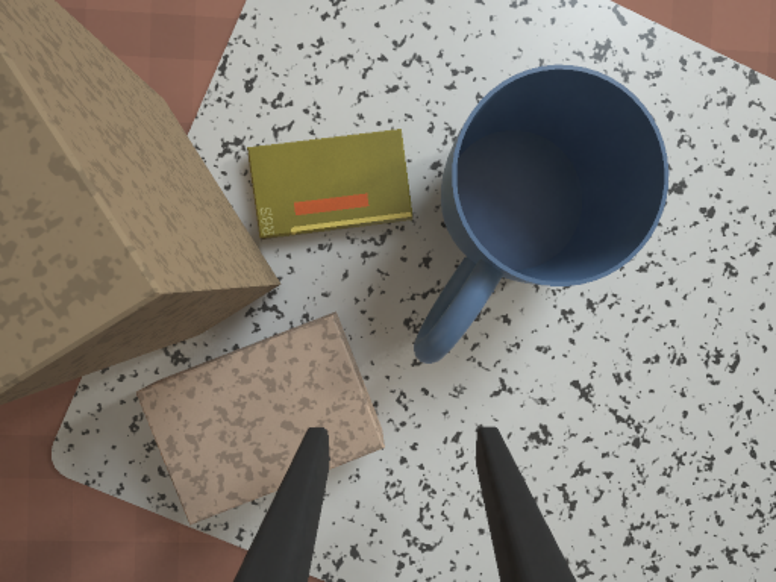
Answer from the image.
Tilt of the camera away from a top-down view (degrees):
3
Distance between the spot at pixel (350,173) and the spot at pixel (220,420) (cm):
11.0
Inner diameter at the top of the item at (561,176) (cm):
6.8
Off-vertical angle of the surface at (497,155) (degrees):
90
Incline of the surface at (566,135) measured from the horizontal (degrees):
81
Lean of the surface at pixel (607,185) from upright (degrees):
7
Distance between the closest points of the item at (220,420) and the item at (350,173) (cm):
3.4
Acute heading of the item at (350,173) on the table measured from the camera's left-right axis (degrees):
8
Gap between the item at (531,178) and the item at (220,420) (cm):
2.4
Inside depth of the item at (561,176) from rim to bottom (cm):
5.3
